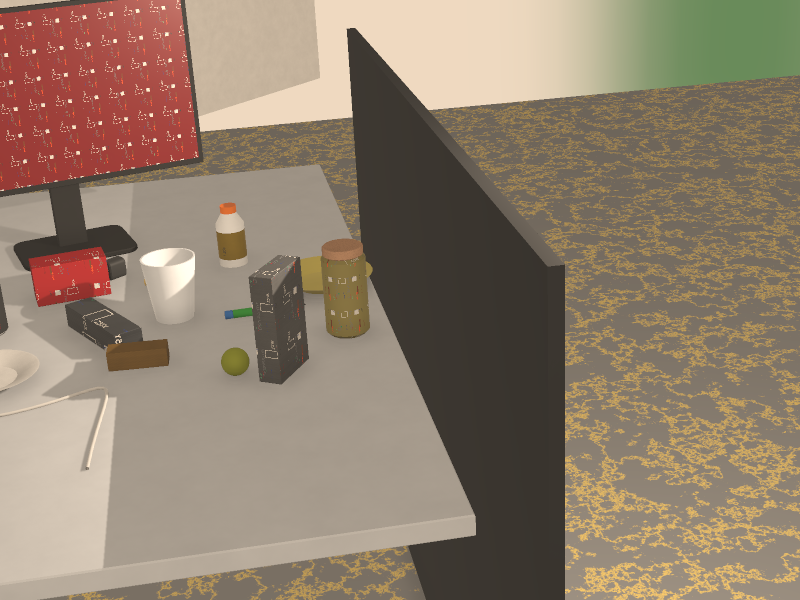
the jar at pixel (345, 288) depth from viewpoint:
1.9 meters
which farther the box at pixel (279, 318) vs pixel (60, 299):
pixel (60, 299)
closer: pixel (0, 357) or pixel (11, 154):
pixel (0, 357)
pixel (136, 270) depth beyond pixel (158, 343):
0.4 meters
